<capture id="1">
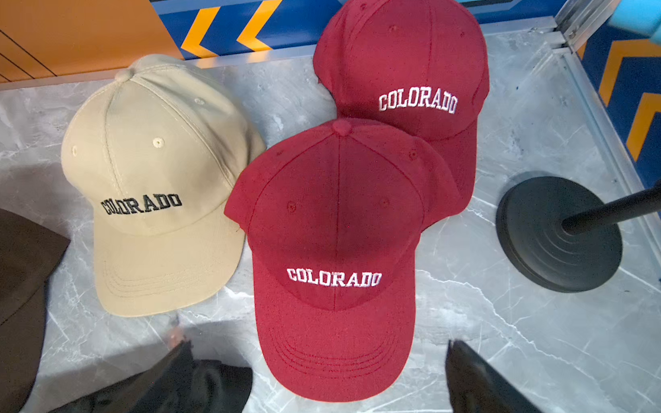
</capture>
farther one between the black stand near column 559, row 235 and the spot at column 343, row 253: the black stand near column 559, row 235
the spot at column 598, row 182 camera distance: 32 centimeters
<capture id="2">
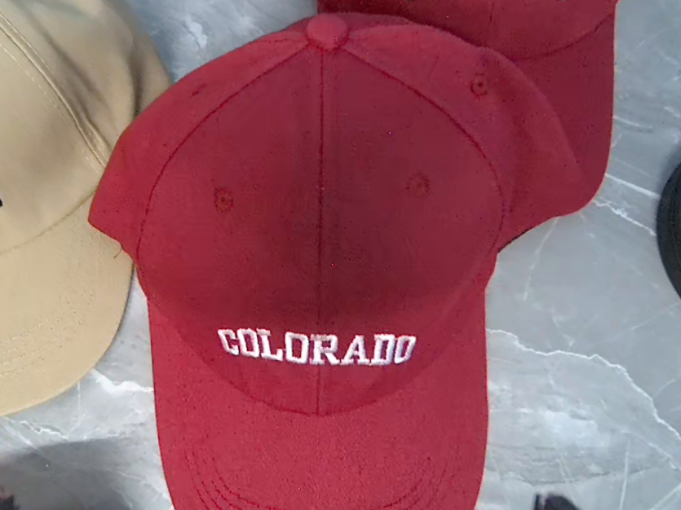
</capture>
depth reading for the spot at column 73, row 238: 29 centimeters
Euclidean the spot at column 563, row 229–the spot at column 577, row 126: 5 centimeters
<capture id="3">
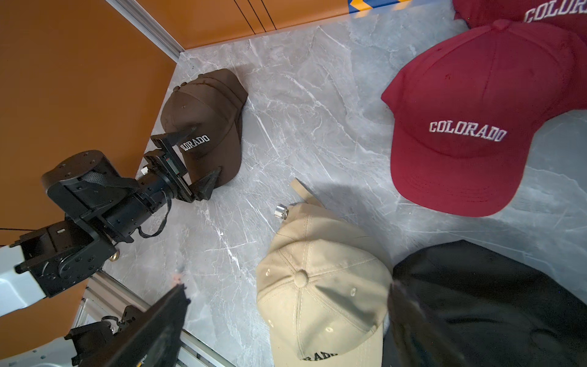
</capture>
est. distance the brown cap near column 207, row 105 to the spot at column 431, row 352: 48 centimeters
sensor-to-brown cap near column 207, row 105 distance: 44 centimeters
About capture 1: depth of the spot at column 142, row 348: 27 centimeters
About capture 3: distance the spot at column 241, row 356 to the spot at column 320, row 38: 64 centimeters
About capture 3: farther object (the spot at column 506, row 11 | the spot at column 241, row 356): the spot at column 241, row 356
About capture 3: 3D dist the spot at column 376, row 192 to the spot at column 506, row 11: 29 centimeters
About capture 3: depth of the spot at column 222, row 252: 45 centimeters
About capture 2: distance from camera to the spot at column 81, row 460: 27 centimeters
